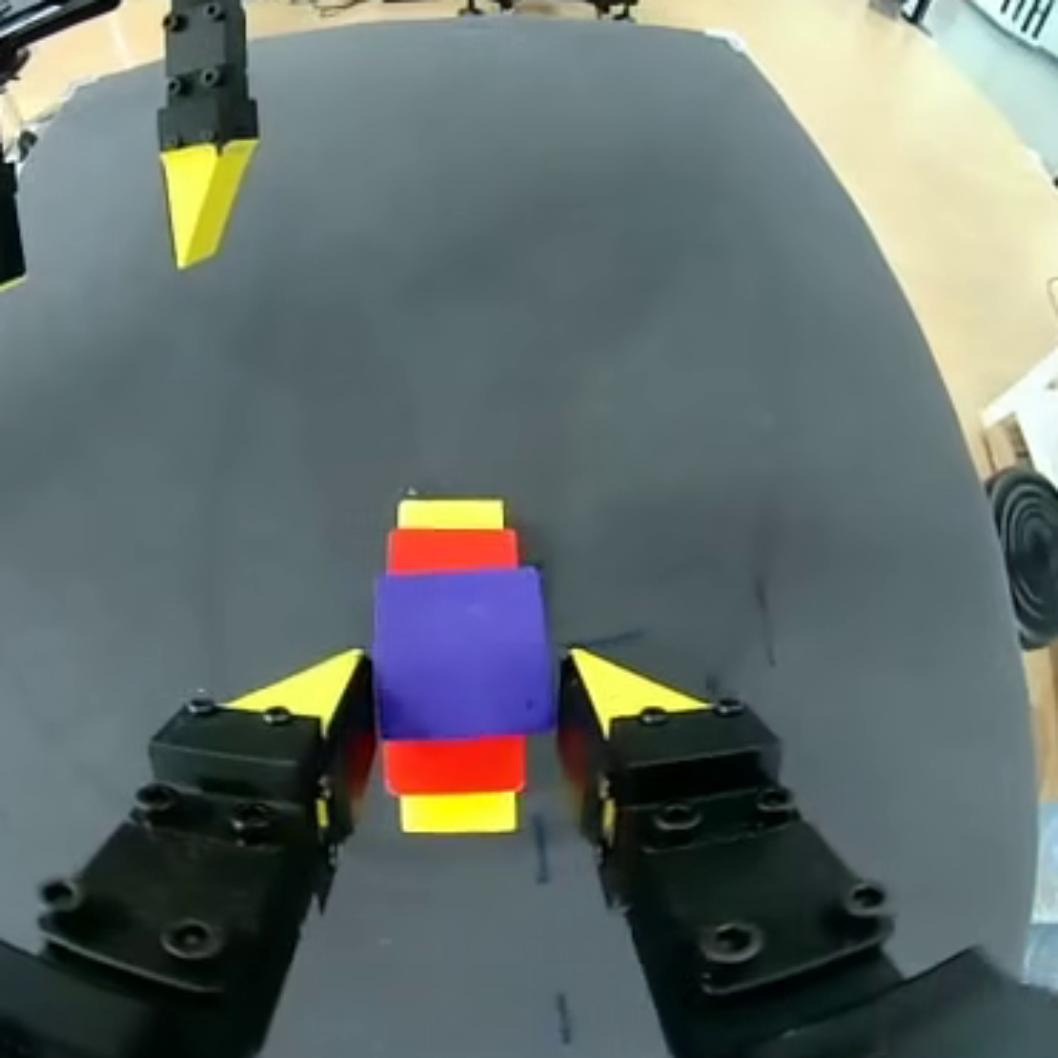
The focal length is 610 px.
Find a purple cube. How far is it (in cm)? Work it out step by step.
Pixel: (464, 673)
Opposite edges: (372, 660), (549, 649)
Apparent size = sqrt((549 - 372)**2 + (660 - 649)**2) = 177 px
Physical size ~ 2.9 cm
Depth = focal length * physical size / apparent size = 610 * 2.9 / 177 = 10.0 cm
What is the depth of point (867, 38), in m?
2.219
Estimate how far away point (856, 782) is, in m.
0.211
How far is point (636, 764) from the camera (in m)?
0.070
